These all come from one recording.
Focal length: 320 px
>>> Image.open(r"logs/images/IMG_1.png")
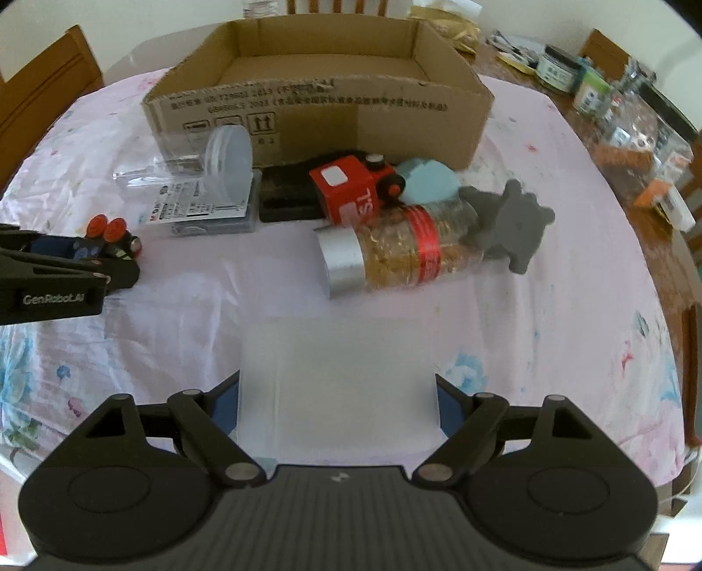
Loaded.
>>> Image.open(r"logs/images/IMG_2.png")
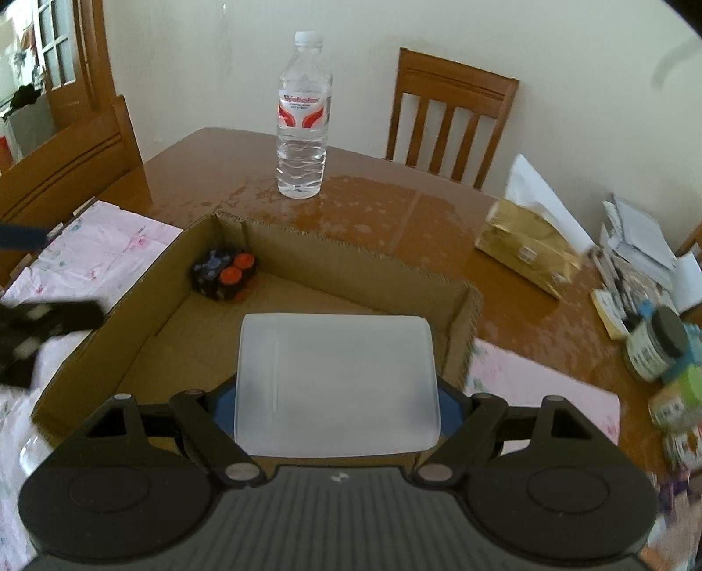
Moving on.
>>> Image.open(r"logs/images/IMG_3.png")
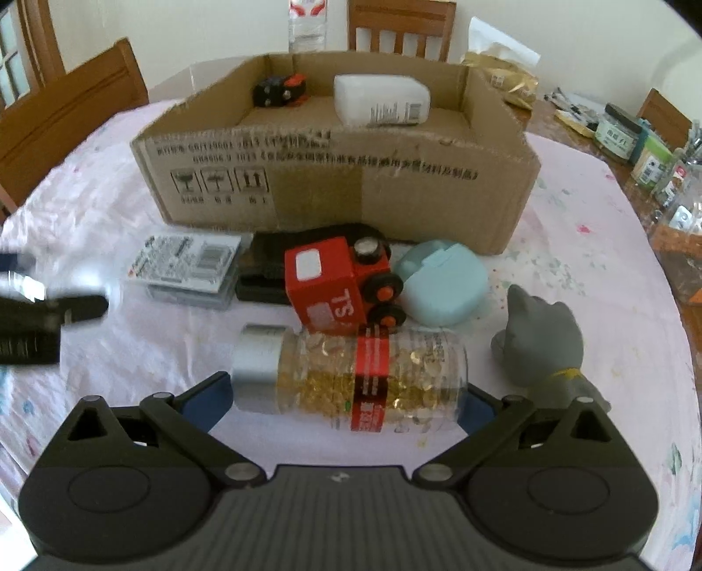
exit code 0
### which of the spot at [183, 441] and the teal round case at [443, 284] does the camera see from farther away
The teal round case at [443, 284]

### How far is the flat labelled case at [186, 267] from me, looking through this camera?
0.188 metres

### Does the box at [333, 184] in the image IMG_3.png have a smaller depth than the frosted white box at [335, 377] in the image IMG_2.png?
No

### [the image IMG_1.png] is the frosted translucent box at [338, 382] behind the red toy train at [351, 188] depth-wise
No

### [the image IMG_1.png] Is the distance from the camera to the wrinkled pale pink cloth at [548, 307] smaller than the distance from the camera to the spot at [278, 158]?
Yes

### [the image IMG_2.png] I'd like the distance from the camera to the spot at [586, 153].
0.779 metres

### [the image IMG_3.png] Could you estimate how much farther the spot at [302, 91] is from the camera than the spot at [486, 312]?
0.131 metres

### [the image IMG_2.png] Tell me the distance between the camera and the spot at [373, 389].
0.116 metres

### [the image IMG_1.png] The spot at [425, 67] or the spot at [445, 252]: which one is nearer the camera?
The spot at [445, 252]

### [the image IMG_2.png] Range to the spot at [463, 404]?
0.104 metres

